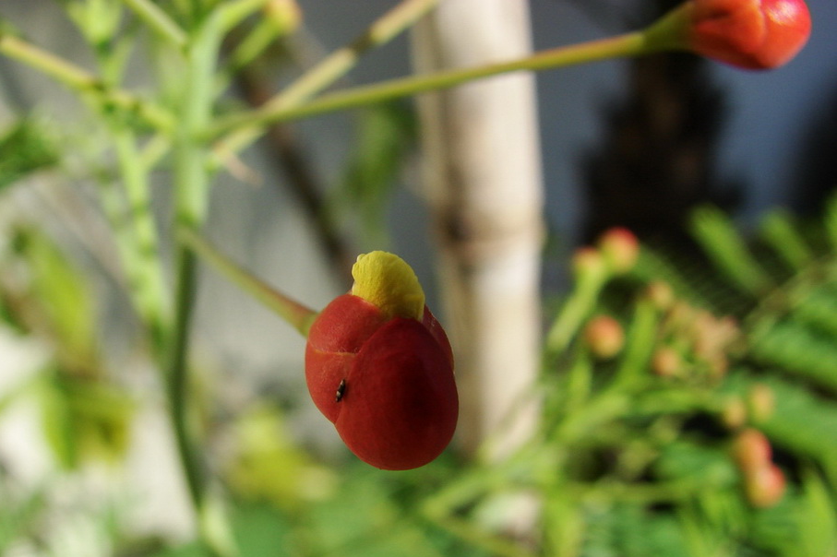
Q1. Next: the plant twig located at (427, 84) or the yellow petal located at (388, 284), which is closer to the camera?
(1) the yellow petal
(2) the plant twig
A1. 1

